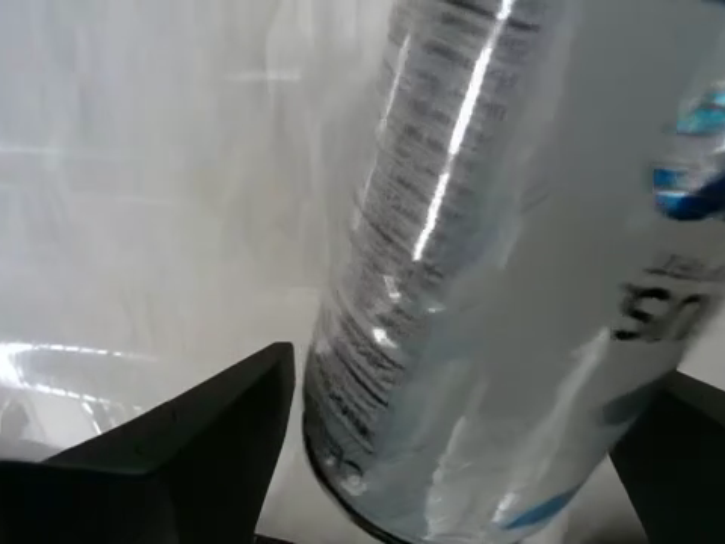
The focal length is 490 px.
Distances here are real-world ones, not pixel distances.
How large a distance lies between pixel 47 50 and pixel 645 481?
153mm

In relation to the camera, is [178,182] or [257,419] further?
[178,182]

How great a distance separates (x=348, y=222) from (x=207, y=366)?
0.220 ft

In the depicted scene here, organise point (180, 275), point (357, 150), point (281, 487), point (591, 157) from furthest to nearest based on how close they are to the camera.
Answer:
point (281, 487) > point (180, 275) > point (357, 150) > point (591, 157)

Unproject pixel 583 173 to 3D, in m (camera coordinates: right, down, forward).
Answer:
(0.028, -0.012, 0.060)

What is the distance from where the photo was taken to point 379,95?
0.327 ft

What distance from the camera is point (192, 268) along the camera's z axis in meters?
0.133

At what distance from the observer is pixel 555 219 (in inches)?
2.42

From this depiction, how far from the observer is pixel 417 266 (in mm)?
71

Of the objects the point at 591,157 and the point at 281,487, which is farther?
the point at 281,487

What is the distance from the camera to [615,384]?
7.0 cm

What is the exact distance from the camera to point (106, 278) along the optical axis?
143mm

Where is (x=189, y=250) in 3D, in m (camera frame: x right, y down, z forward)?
(-0.045, -0.006, 0.130)

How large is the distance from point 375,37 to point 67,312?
124mm

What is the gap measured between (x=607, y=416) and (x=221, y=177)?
9.6 cm

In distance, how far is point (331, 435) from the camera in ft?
0.284

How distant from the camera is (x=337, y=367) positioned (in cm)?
8.4

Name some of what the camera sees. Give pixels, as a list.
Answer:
- can [506,259]
